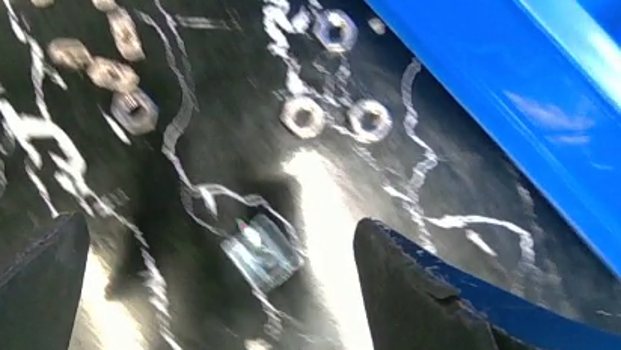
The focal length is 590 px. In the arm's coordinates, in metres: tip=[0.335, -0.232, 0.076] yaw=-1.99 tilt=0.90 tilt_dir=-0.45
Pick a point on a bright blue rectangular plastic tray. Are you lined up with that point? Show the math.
Bright blue rectangular plastic tray: at (582, 70)
Spot straight below the gripper: (216, 217)
Gap right in the image ≈ 0.081 m
Gap up in the image ≈ 0.039 m
Image right, in the arm's axes = (cos(yaw), sin(yaw)) = (cos(-1.99), sin(-1.99)) = (-0.407, -0.913)
Image up, in the arm's axes = (-sin(yaw), cos(yaw)) = (0.913, -0.407)
Move = gap right · image right + gap up · image up = 0.081 · (-0.407, -0.913) + 0.039 · (0.913, -0.407) = (0.003, -0.090) m
Goal = tip + move = (0.335, -0.232) + (0.003, -0.090) = (0.338, -0.322) m
Length of the move = √(0.003² + (-0.090)²) = 0.090 m
Lined up (within 0.02 m)? 0.090 ≥ 0.02, so no
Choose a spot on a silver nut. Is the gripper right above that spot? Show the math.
Silver nut: at (133, 109)
Spot straight below the gripper: (216, 217)
Gap right in the image ≈ -0.030 m
Gap up in the image ≈ 0.039 m
Image right, in the arm's axes = (cos(yaw), sin(yaw)) = (cos(-1.99), sin(-1.99)) = (-0.407, -0.913)
Image up, in the arm's axes = (-sin(yaw), cos(yaw)) = (0.913, -0.407)
Move = gap right · image right + gap up · image up = -0.030 · (-0.407, -0.913) + 0.039 · (0.913, -0.407) = (0.048, 0.012) m
Goal = tip + move = (0.335, -0.232) + (0.048, 0.012) = (0.383, -0.220) m
Length of the move = √(0.048² + 0.012²) = 0.049 m
Lined up (within 0.02 m)? 0.049 ≥ 0.02, so no
